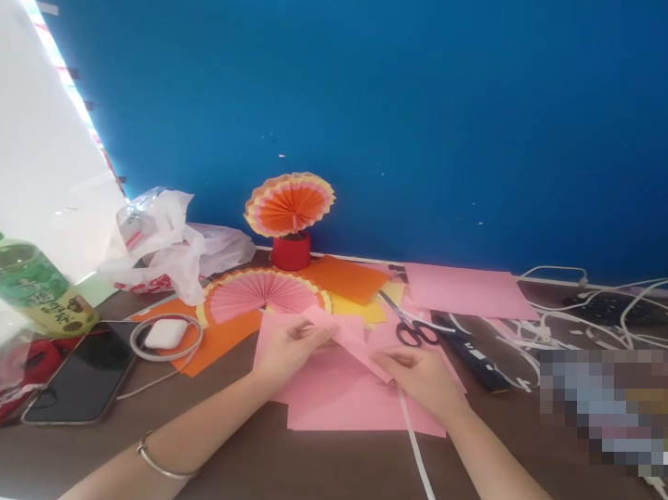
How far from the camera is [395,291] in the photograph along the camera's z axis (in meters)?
0.526

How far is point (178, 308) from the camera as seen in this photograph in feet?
1.392

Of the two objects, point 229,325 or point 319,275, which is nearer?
point 229,325

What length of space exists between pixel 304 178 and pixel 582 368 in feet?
1.692

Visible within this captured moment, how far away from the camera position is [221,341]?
0.382m

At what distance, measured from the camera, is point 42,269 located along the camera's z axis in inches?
11.55

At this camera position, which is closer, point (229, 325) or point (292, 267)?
point (229, 325)

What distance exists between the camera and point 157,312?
0.414m

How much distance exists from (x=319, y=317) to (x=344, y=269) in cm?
21.4

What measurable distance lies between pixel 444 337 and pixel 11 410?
53.2 centimetres

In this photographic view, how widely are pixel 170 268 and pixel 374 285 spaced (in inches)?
13.07

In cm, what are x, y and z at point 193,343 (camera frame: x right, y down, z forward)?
(-18.9, 16.6, 37.4)

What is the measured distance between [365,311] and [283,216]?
9.29 inches

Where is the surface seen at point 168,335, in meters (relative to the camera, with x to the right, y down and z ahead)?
(-0.223, 0.152, 0.372)

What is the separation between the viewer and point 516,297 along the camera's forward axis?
550 mm

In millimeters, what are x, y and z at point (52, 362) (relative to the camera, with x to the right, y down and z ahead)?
(-344, 182, 325)

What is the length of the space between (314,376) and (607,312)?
52.7 cm

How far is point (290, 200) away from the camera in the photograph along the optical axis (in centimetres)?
41.7

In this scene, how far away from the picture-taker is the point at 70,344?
34.3cm

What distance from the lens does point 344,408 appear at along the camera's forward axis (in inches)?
12.86
